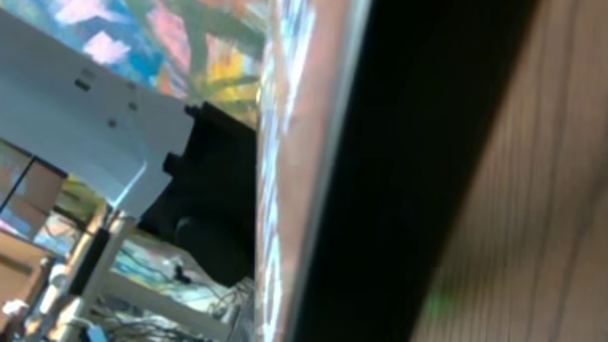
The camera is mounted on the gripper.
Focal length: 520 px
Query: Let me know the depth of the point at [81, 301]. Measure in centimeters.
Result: around 134.3cm
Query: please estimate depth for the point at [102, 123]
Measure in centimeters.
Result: around 28.1cm
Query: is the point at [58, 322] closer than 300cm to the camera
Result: yes
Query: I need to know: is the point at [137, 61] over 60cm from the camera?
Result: yes
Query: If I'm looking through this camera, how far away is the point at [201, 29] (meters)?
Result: around 1.092m
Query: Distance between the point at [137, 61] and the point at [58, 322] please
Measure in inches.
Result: around 28.9in
